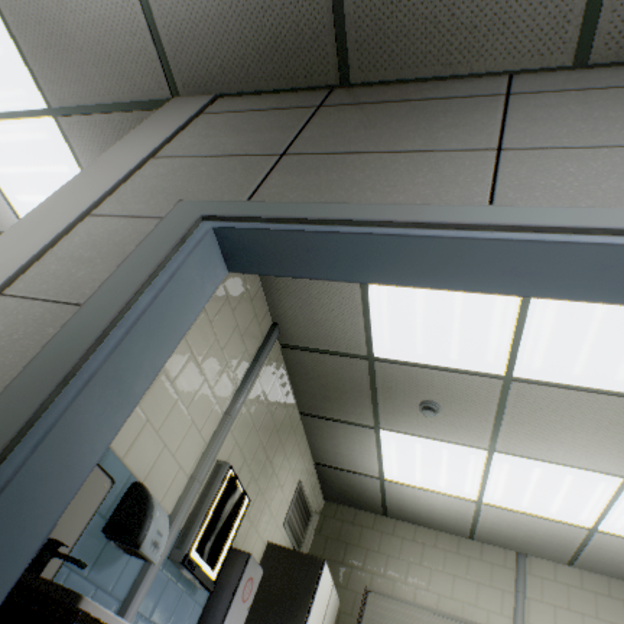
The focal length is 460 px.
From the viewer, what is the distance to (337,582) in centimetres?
520

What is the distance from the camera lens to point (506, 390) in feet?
11.5

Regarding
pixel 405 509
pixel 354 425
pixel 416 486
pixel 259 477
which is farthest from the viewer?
pixel 405 509

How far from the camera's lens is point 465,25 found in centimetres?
207

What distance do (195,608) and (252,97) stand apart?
10.8ft

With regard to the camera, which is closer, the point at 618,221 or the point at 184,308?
the point at 618,221

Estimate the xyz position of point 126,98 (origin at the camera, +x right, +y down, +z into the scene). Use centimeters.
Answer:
(-112, -126, 281)

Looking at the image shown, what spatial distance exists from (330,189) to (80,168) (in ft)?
8.13

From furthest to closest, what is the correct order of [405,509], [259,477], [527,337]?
1. [405,509]
2. [259,477]
3. [527,337]

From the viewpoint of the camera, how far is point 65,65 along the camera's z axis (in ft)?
9.13

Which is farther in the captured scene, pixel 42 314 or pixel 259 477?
pixel 259 477

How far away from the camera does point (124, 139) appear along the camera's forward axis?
2.34 m

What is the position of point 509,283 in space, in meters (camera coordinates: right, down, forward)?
(0.57, -0.08, 1.39)

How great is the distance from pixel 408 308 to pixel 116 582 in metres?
2.40

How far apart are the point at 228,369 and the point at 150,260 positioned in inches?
71.2

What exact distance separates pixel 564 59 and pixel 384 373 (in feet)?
7.76

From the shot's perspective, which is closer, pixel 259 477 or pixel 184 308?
pixel 184 308

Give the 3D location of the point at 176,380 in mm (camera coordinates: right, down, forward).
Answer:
(-787, 404, 2610)

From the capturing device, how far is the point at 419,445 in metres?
4.34

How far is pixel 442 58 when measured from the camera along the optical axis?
217 centimetres

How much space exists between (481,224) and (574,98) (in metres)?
0.94

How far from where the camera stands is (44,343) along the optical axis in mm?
1278

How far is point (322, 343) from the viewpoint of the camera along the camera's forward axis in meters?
3.77
